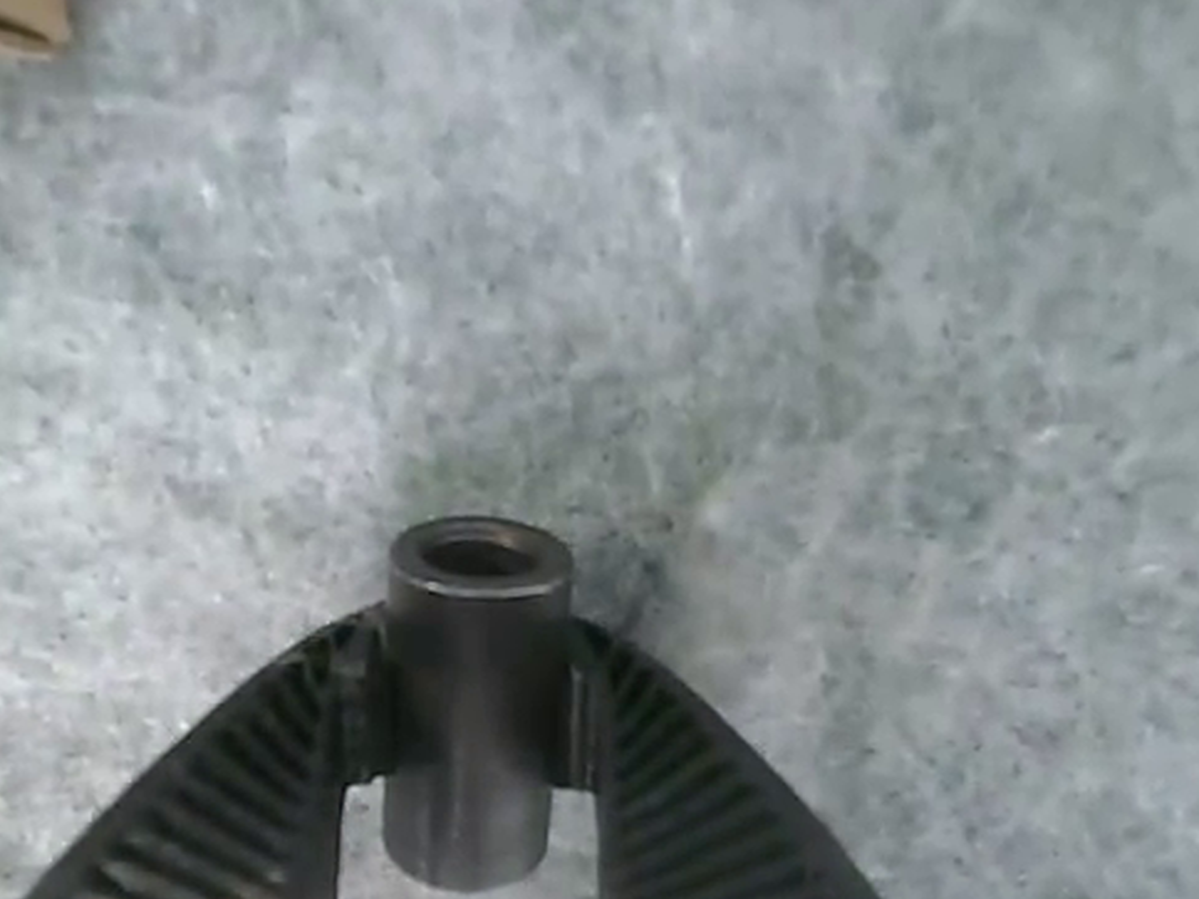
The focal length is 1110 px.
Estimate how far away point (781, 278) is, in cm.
12.0
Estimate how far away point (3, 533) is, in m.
0.122
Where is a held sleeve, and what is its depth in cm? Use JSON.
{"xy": [471, 689], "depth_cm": 10.9}
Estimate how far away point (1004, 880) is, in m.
0.136
